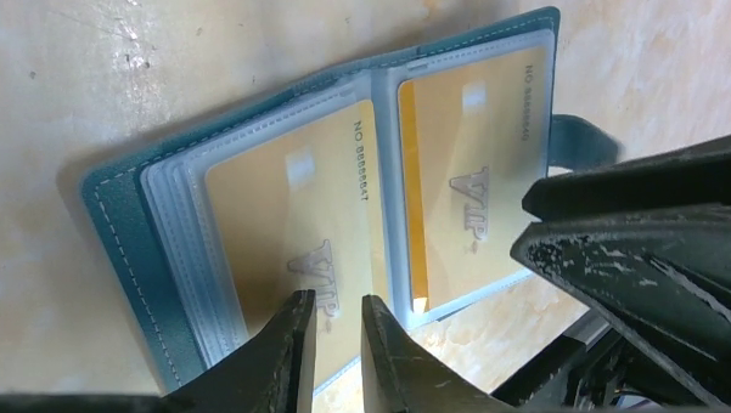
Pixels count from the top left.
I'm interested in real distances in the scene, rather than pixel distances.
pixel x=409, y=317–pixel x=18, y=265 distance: 0.122 m
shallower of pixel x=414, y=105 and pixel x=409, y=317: pixel x=414, y=105
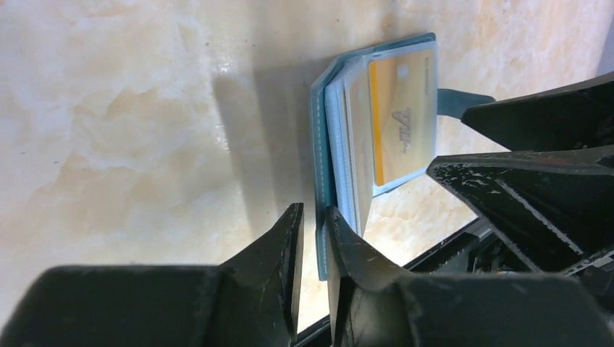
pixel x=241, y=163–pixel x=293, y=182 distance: 0.037 m
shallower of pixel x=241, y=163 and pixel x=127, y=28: pixel x=127, y=28
